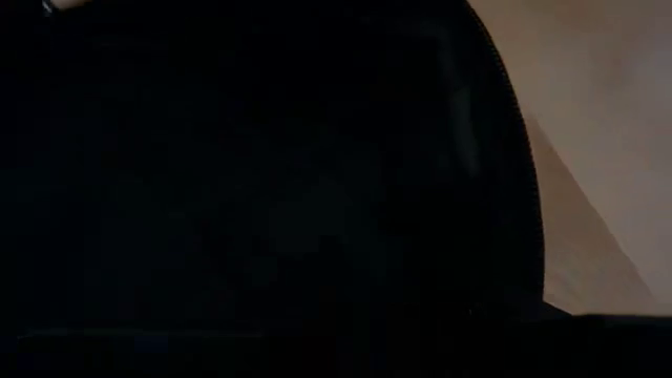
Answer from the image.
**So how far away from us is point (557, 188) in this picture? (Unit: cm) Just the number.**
14.1

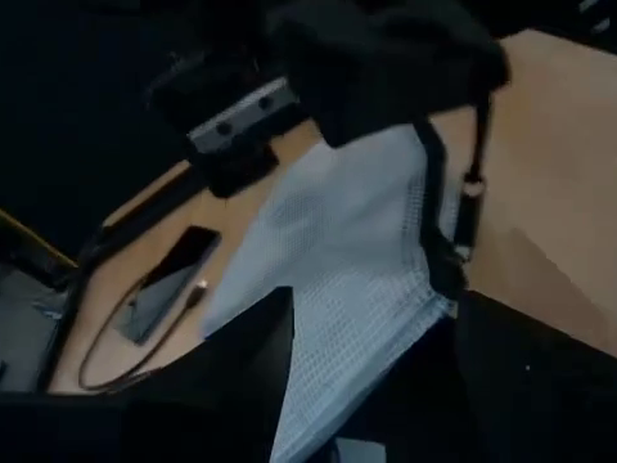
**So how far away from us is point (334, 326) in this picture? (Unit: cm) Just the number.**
30.2

